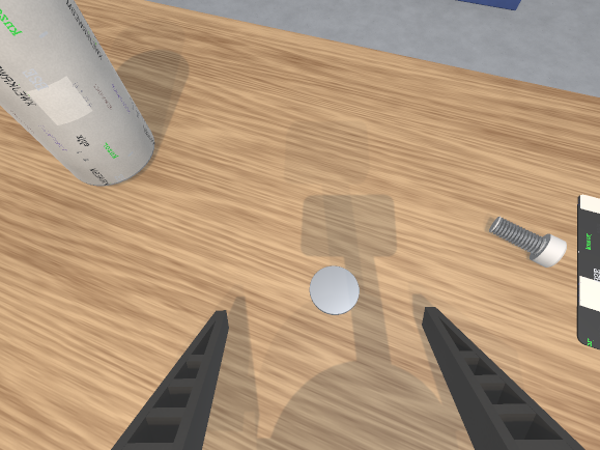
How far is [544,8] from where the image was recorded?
1.308 m

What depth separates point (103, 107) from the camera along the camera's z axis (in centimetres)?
16.0

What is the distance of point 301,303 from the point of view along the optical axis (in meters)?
0.166

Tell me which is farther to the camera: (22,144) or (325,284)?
(22,144)

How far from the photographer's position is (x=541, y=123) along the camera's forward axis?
8.54 inches

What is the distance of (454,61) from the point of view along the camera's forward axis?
1.181 m

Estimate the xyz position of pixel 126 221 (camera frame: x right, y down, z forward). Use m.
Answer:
(-0.100, -0.002, 0.190)

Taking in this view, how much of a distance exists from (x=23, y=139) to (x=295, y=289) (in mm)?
211

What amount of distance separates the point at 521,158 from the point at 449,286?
0.100 m

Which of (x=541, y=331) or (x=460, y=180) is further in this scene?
(x=460, y=180)

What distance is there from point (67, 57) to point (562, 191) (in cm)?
25.8

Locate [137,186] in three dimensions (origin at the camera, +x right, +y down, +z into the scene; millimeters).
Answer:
(-99, -24, 201)

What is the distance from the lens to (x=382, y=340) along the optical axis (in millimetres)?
158

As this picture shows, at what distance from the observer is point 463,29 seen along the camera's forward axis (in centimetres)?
126.1

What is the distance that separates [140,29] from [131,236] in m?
0.192

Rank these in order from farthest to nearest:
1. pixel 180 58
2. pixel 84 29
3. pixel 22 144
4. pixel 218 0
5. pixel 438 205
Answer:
pixel 218 0 > pixel 180 58 > pixel 22 144 > pixel 438 205 > pixel 84 29

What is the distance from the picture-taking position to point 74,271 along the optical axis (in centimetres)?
17.6
